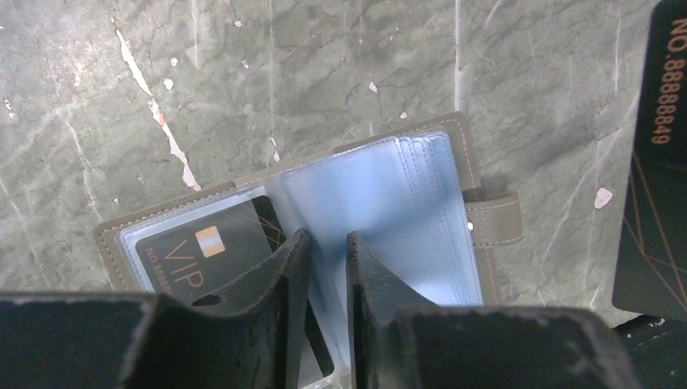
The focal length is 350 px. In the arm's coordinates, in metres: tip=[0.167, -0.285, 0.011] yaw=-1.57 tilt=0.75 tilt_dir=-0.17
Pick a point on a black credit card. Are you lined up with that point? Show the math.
Black credit card: at (198, 254)
Spot straight below the gripper: (328, 237)
Error right in the picture ≈ -0.053 m
Error up in the picture ≈ -0.006 m
Picture right, in the arm's axes = (cos(yaw), sin(yaw)) = (cos(-1.57), sin(-1.57)) = (0.001, -1.000)
Picture up, in the arm's axes = (-sin(yaw), cos(yaw)) = (1.000, 0.001)
Move = error right · picture right + error up · picture up = -0.053 · (0.001, -1.000) + (-0.006) · (1.000, 0.001) = (-0.006, 0.053) m
Target = tip + move = (0.167, -0.285) + (-0.006, 0.053) = (0.161, -0.232) m
Length of the move = √((-0.006)² + 0.053²) = 0.053 m
Lined up (within 0.02 m)? 0.053 ≥ 0.02, so no
